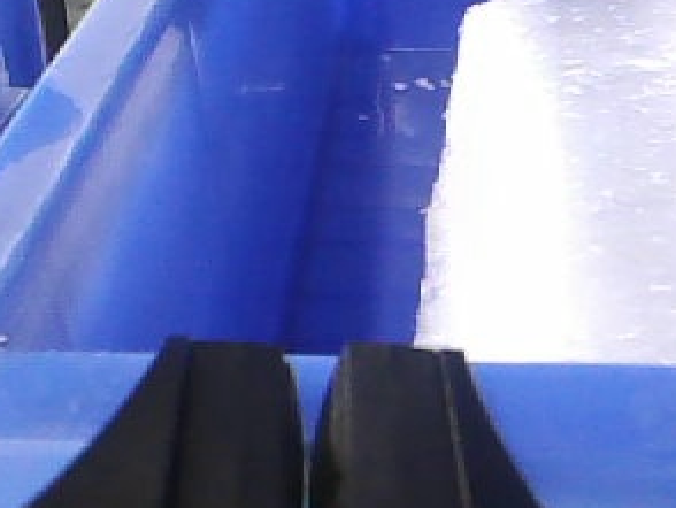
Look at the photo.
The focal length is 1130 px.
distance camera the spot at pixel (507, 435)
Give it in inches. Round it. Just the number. 5
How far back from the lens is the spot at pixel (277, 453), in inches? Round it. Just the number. 4
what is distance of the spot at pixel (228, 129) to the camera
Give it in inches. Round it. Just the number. 13
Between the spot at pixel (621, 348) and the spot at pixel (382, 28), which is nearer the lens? spot at pixel (621, 348)
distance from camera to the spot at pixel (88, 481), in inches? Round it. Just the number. 4
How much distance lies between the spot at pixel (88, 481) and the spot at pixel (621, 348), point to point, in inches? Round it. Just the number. 8
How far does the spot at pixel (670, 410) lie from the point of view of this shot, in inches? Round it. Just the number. 5
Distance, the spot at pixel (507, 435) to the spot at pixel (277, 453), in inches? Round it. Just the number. 2
